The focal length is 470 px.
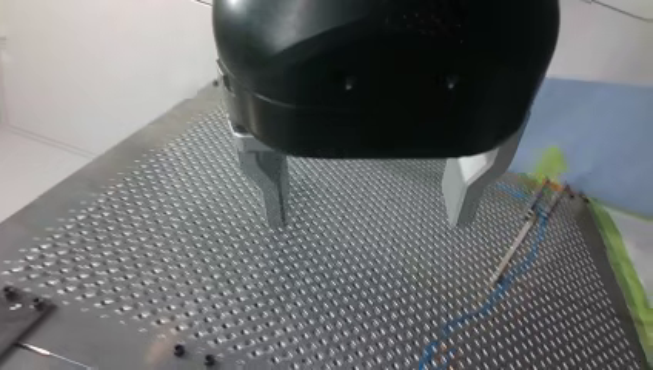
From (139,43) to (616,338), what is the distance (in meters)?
1.486

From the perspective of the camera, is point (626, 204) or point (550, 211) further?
point (626, 204)

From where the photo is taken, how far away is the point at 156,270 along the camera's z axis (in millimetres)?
519

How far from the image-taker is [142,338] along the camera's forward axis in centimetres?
44.5

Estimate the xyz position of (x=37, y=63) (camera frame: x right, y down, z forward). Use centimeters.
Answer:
(-101.3, -46.7, 161.4)

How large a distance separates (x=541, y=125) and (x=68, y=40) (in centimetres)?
148.8

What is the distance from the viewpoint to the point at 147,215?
0.592m

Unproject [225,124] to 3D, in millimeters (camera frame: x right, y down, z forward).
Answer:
(-192, -137, 847)

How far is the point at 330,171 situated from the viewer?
79.6cm

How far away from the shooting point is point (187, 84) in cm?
153.7

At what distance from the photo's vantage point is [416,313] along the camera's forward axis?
0.561 m

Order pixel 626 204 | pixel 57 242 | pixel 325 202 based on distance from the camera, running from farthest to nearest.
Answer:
1. pixel 626 204
2. pixel 325 202
3. pixel 57 242

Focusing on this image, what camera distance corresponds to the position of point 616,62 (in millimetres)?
1411

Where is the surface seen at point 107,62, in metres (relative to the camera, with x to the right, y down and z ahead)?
(-0.744, -0.454, 1.555)

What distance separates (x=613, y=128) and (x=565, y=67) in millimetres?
318

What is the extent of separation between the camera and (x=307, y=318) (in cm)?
51.4

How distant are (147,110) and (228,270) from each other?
4.114ft

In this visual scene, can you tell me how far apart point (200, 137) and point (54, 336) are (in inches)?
16.88

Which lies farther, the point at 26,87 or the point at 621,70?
the point at 26,87

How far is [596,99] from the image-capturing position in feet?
4.197

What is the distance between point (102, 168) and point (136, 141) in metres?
0.094

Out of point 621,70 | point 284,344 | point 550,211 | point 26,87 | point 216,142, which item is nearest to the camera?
point 284,344

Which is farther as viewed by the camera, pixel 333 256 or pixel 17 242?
pixel 333 256
